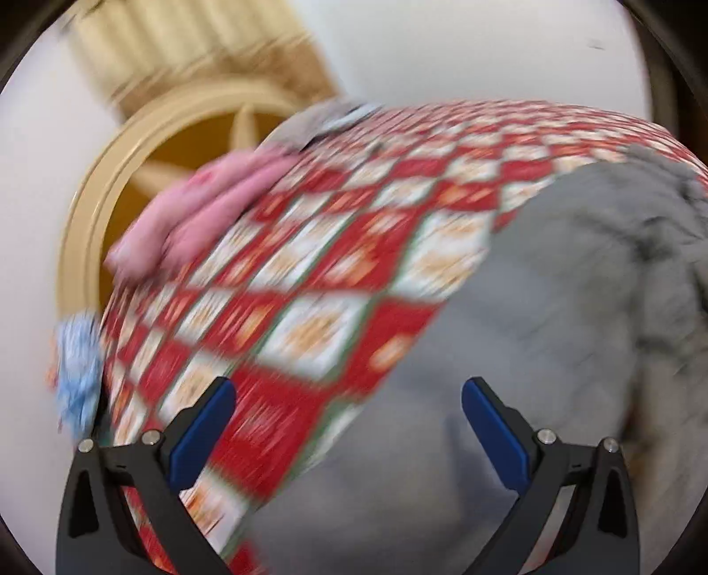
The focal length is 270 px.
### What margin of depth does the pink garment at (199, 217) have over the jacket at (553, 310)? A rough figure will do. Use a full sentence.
Relative to the jacket at (553, 310), the pink garment at (199, 217) is further back by 35 centimetres.

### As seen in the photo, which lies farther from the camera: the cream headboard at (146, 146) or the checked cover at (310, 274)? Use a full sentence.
Comparing the cream headboard at (146, 146) with the checked cover at (310, 274), the object at greater depth is the cream headboard.

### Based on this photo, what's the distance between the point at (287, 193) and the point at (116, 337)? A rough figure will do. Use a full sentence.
The actual distance between the point at (287, 193) and the point at (116, 337) is close to 52 centimetres.

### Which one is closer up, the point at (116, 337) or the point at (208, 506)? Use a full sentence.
Comparing the point at (116, 337) and the point at (208, 506), the smaller distance from the camera belongs to the point at (208, 506).

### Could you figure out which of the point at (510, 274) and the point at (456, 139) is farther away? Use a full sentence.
Checking the point at (510, 274) against the point at (456, 139), the farther from the camera turns out to be the point at (456, 139).

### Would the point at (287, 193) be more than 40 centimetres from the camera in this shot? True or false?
True

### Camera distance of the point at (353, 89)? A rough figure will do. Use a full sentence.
The z-distance from the camera to the point at (353, 89) is 167 centimetres.

